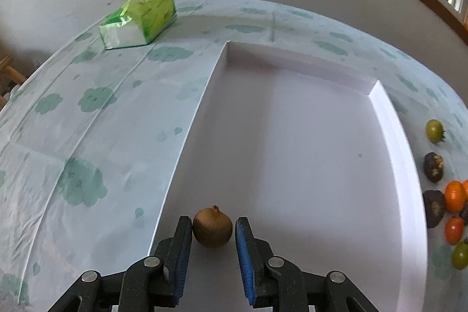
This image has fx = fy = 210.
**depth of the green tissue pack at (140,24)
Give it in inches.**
Approximately 9.9 in.

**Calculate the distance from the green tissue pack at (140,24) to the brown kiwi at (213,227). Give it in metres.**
approx 0.315 m

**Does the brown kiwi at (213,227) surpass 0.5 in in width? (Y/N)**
Y

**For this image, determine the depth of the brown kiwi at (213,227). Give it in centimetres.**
10.9 cm from the camera.

